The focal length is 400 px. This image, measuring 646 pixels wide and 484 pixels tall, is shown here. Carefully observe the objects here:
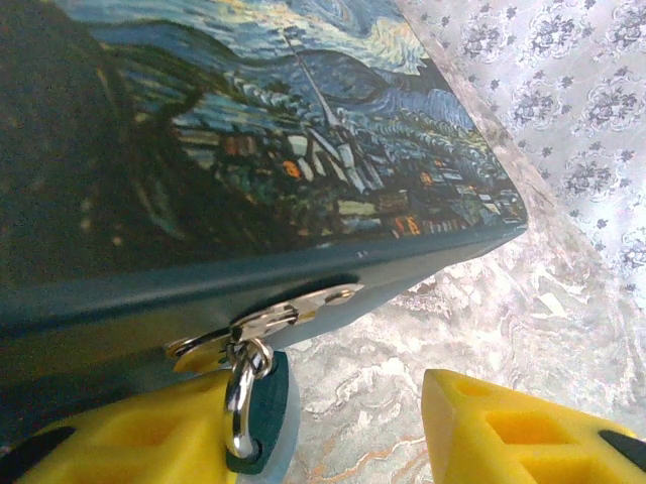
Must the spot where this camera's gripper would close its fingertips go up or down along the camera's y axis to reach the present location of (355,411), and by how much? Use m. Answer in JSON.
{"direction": "down", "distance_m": 0.023}

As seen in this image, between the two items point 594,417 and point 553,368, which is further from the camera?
point 553,368

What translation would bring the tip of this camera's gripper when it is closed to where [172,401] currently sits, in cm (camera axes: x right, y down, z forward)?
(-3.0, -0.5, -2.0)

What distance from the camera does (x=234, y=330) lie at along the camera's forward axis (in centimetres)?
7.2

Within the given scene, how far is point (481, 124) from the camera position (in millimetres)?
424

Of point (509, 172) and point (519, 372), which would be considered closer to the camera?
point (519, 372)

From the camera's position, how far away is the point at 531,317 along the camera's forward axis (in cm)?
25.8

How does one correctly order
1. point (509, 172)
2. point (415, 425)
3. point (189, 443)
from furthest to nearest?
point (509, 172)
point (415, 425)
point (189, 443)

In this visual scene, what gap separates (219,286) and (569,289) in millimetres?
363

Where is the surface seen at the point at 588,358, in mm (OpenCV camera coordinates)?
(195, 85, 286)

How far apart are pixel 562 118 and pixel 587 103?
29mm

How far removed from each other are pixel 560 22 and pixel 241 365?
0.575 meters

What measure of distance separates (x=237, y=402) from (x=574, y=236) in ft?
1.526

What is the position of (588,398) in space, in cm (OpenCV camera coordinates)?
(17.2, 10.0, 25.1)

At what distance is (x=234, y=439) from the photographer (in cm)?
7.5

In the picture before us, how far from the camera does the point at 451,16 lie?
54.1 cm

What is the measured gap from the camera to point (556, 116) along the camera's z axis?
494mm

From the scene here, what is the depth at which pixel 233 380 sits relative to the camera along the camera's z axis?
0.250 ft

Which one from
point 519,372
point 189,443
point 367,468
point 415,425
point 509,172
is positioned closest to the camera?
point 189,443

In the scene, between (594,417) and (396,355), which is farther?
(396,355)

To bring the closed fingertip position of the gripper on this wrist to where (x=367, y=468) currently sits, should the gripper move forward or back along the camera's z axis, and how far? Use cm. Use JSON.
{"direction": "forward", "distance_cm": 3.2}

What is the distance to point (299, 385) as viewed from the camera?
12.5 centimetres

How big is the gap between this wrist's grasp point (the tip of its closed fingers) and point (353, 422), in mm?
46

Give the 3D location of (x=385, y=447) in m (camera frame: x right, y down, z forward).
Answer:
(0.022, 0.069, 0.133)

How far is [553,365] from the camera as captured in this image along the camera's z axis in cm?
24.3

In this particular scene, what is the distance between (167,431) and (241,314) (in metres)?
0.024

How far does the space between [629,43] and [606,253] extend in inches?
9.54
